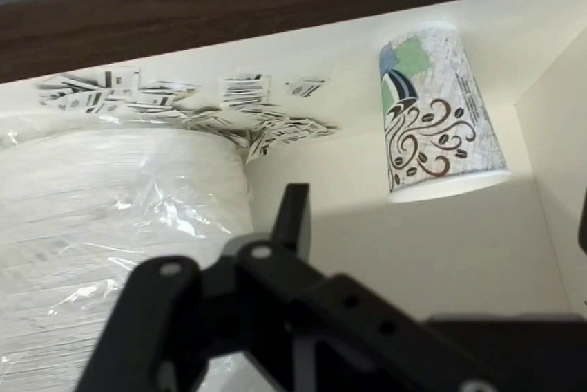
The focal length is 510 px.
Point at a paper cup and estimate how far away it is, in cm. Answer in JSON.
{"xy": [442, 142], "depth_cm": 31.8}
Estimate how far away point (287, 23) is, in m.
0.328
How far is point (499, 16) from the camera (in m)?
0.359
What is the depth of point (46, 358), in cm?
35.5
